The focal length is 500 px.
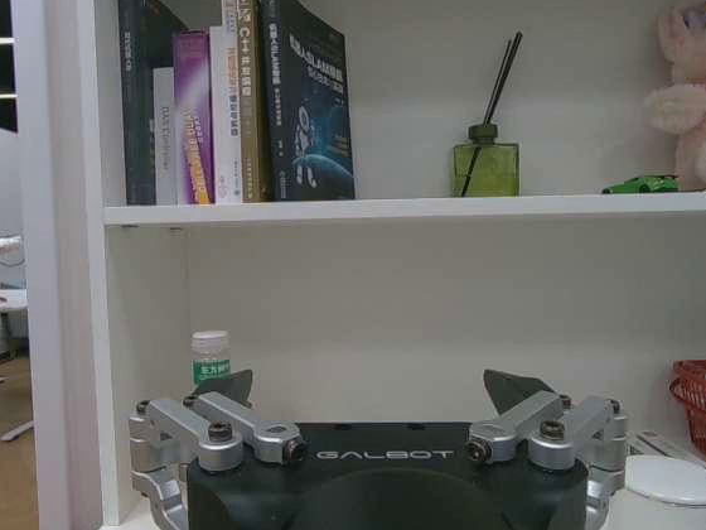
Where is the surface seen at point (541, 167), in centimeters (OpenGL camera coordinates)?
(27.5, 14.3, -72.9)

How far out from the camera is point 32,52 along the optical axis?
740 millimetres

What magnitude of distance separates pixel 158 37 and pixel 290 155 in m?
0.23

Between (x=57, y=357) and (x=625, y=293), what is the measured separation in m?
0.87

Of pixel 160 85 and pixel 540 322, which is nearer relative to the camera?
pixel 160 85

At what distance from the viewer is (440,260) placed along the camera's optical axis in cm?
73.8

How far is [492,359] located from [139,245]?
20.30 inches

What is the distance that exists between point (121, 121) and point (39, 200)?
0.995 feet

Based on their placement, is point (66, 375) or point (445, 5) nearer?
point (445, 5)

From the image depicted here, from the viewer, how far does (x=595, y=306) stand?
735 millimetres

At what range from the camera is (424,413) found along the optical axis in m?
0.75

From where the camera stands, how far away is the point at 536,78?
721 mm

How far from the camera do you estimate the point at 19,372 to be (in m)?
3.97

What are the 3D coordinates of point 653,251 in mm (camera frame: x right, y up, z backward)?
(439, 19, -729)

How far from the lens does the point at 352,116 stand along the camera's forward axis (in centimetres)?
72.8

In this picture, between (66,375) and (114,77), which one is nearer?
(114,77)

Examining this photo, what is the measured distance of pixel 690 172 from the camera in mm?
650

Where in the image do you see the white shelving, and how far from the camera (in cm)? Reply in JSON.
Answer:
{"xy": [431, 211], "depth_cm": 49.9}
